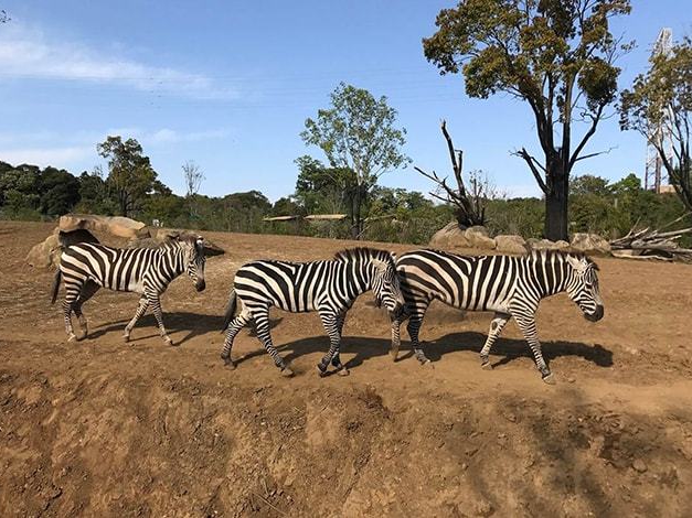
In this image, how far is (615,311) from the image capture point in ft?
32.2

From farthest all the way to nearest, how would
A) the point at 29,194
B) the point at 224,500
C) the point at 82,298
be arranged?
the point at 29,194 > the point at 82,298 > the point at 224,500

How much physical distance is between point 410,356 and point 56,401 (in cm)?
444

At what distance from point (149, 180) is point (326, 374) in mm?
32221

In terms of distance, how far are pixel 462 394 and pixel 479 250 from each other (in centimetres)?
1127

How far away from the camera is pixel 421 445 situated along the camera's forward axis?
5.26 metres

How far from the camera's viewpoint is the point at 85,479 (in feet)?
18.7

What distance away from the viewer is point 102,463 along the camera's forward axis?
19.0ft

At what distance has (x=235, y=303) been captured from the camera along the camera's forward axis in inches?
289

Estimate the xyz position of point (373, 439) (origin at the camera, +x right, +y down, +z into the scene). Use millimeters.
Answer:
(282, 1848, 5468)

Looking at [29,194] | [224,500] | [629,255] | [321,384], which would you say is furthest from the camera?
[29,194]

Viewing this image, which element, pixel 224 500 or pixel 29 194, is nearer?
pixel 224 500

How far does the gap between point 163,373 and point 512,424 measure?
13.7 ft

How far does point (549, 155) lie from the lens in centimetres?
1996

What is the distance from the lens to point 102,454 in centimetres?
585

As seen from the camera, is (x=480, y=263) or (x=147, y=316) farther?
(x=147, y=316)

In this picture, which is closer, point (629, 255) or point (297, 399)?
point (297, 399)

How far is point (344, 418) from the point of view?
18.7ft

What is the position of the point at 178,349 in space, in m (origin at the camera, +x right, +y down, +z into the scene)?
(-2.40, 1.30, 7.65)

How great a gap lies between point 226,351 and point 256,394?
3.04 ft

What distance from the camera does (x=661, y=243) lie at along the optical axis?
18077mm

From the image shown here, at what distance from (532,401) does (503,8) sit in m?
17.2

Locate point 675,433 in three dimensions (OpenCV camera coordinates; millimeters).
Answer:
(3158, 1675, 5103)
